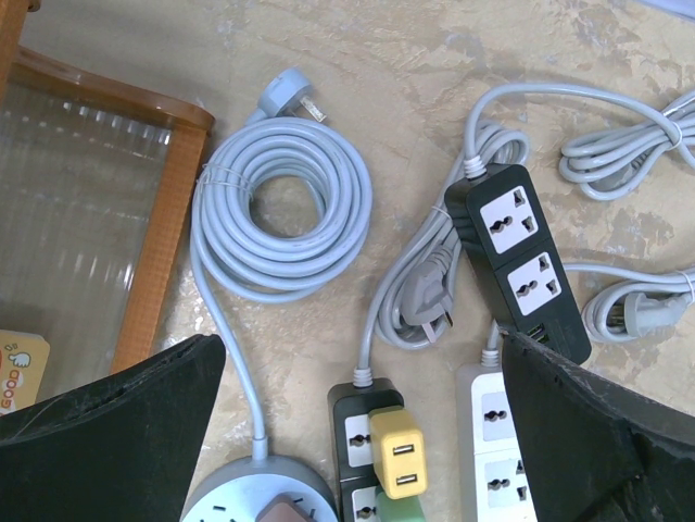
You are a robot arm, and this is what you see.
sideways alignment to the white power strip located at (494, 483): right by 9 cm
measured fingertip distance to the yellow plug located at (399, 448): 14 cm
the white power strip located at (494, 483) ahead of fingertips along the approach axis: 3 cm
